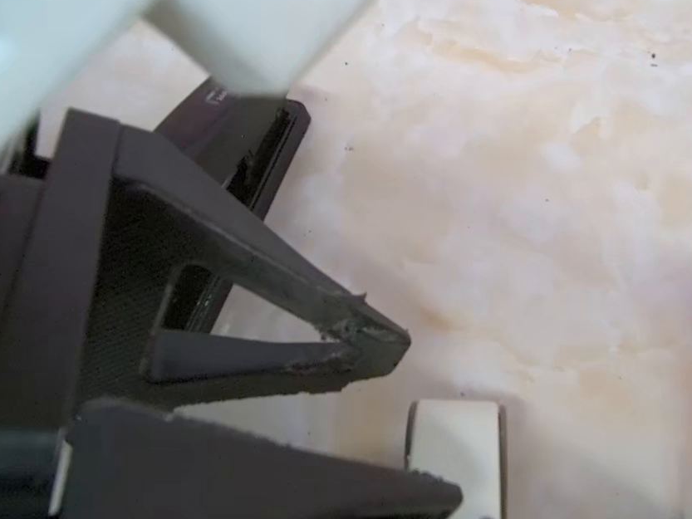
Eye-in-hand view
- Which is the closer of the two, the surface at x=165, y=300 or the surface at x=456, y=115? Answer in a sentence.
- The closer one is the surface at x=165, y=300.
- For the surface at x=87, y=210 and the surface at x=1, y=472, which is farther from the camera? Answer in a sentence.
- The surface at x=87, y=210 is the farther one.
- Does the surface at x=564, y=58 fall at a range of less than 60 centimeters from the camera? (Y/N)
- Y
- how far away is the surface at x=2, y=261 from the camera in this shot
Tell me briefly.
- About 8.3 centimeters.
